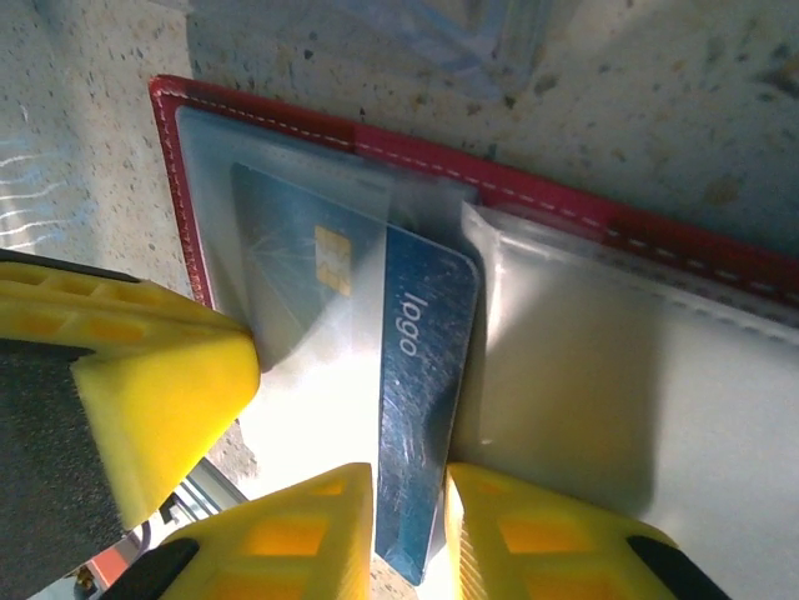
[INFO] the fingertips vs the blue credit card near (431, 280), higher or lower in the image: lower
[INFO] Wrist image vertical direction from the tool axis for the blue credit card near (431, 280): up
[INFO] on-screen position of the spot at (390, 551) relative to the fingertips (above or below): below
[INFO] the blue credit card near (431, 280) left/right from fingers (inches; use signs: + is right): +0.1
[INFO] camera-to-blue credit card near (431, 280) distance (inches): 2.8
